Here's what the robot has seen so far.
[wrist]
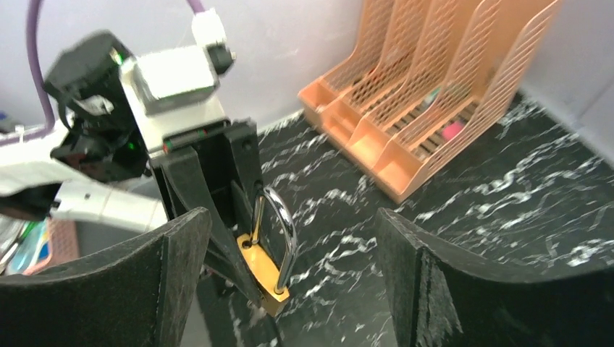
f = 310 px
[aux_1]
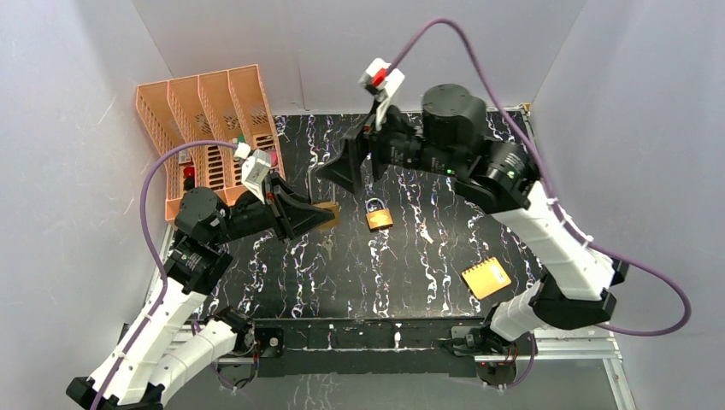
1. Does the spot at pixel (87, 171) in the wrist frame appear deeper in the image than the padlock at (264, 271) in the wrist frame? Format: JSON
{"value": true}
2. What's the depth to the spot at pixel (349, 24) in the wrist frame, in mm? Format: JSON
{"value_mm": 724}
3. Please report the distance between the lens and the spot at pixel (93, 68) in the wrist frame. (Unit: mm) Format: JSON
{"value_mm": 220}
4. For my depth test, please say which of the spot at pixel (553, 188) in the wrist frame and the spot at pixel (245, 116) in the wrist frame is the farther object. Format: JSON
{"value": "spot at pixel (245, 116) in the wrist frame"}
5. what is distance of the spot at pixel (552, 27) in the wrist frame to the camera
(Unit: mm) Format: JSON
{"value_mm": 609}
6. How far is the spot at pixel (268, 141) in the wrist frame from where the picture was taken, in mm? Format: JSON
{"value_mm": 790}
